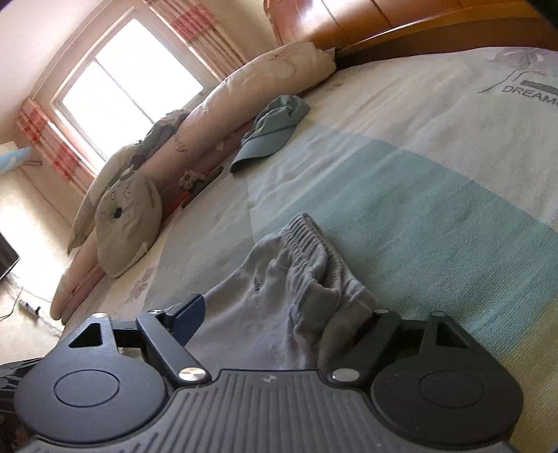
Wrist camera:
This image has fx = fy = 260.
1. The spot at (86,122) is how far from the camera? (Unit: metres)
About 2.16m.
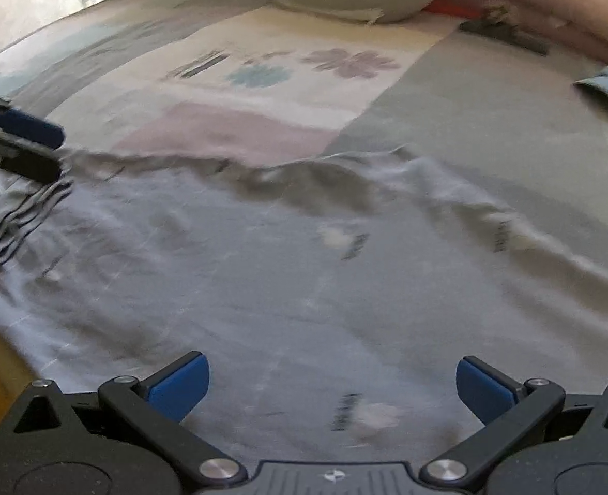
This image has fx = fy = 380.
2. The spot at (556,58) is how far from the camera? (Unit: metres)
About 0.49m.
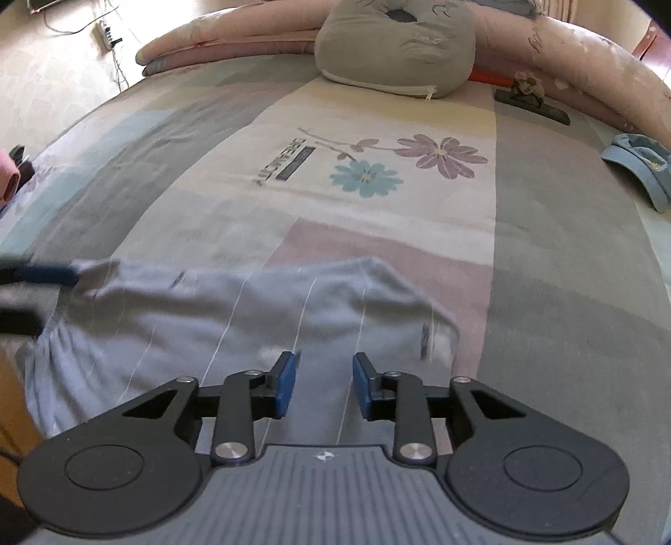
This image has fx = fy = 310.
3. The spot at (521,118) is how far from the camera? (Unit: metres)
About 0.40m.
